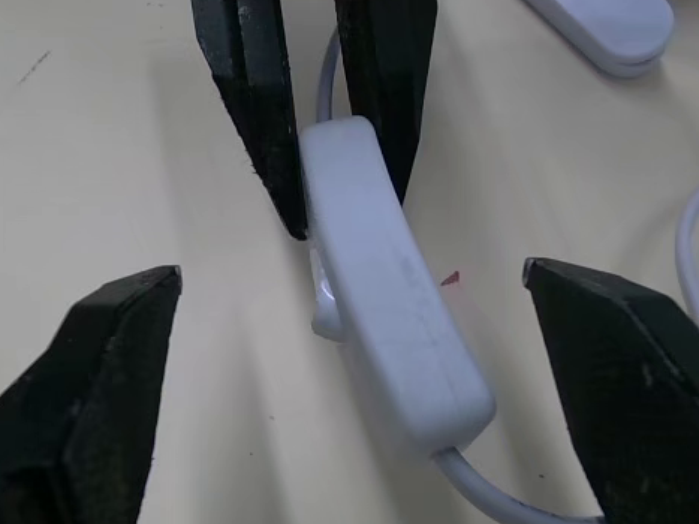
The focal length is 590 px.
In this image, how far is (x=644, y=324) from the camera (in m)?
0.08

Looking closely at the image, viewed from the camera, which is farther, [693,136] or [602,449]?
[693,136]

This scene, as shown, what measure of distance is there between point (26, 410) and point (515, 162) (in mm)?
170

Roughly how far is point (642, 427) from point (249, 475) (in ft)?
0.35

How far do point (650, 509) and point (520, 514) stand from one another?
19 mm

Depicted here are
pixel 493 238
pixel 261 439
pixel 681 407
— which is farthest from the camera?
pixel 493 238

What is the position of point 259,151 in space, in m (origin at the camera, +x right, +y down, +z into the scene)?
(-0.016, -0.020, 0.103)

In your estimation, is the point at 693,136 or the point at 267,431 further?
the point at 693,136

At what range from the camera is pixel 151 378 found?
8.3 centimetres

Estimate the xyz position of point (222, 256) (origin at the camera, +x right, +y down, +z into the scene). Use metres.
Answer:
(-0.038, -0.002, 0.173)

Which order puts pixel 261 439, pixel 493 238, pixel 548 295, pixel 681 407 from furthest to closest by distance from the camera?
pixel 493 238, pixel 261 439, pixel 548 295, pixel 681 407

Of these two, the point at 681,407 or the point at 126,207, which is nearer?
the point at 681,407

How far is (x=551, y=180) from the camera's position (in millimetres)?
196

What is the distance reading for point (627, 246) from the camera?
0.624 ft

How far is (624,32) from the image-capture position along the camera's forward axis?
20.5 cm

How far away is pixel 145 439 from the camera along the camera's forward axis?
0.264 feet

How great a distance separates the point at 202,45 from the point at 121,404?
0.06 m

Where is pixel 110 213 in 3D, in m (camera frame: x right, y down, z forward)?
(-0.073, -0.015, 0.174)

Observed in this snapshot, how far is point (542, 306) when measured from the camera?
10.1cm

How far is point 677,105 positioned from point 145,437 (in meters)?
0.21

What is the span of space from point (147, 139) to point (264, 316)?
7.0 centimetres

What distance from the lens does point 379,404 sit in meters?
0.09

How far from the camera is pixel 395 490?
15.8 centimetres
